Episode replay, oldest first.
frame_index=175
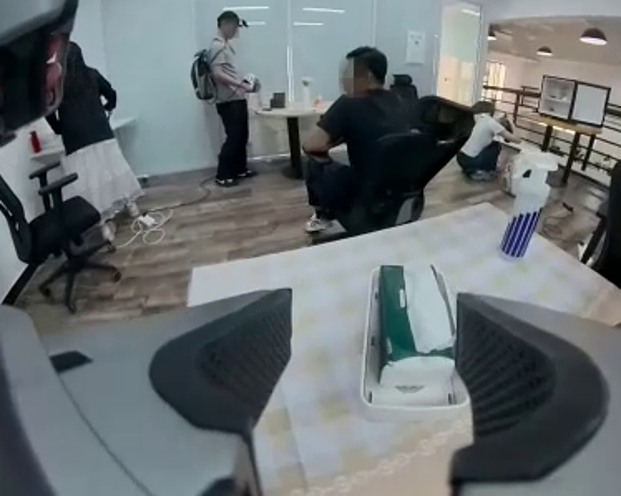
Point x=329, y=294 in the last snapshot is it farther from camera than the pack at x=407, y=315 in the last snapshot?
Yep
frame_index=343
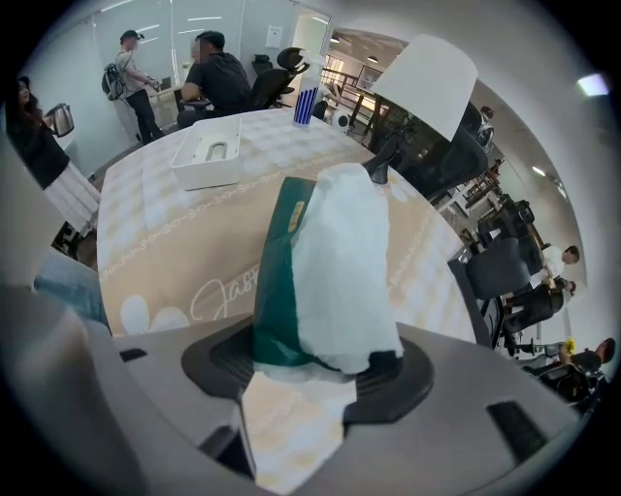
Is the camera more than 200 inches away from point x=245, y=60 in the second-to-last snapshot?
Nope
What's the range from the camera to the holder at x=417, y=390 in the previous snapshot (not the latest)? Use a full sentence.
The distance between the lens and the holder at x=417, y=390 in the previous snapshot (not the latest) is 11.2 inches.
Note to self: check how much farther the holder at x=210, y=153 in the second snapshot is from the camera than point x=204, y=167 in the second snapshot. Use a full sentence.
The holder at x=210, y=153 in the second snapshot sits deeper in the scene than point x=204, y=167 in the second snapshot, by 3.4 inches.
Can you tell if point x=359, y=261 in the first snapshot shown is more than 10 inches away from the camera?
Yep
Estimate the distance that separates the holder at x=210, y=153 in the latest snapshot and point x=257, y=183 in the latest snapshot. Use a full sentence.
Measured point to point, the holder at x=210, y=153 in the latest snapshot and point x=257, y=183 in the latest snapshot are 6.7 inches apart.
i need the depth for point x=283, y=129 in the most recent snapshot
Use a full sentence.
The distance between the lens and point x=283, y=129 in the most recent snapshot is 15.7 inches.
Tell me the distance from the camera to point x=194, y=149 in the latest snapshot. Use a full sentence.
The estimated depth of point x=194, y=149 in the latest snapshot from the camera is 10.3 inches.
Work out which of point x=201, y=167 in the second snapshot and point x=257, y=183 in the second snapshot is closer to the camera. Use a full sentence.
Comparing point x=201, y=167 in the second snapshot and point x=257, y=183 in the second snapshot, the smaller distance from the camera belongs to point x=201, y=167 in the second snapshot.
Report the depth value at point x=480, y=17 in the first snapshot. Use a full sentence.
Point x=480, y=17 in the first snapshot sits 84.0 inches from the camera.
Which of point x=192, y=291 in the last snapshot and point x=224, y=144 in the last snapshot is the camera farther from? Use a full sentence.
Of point x=192, y=291 in the last snapshot and point x=224, y=144 in the last snapshot, the more remote from the camera is point x=224, y=144 in the last snapshot.
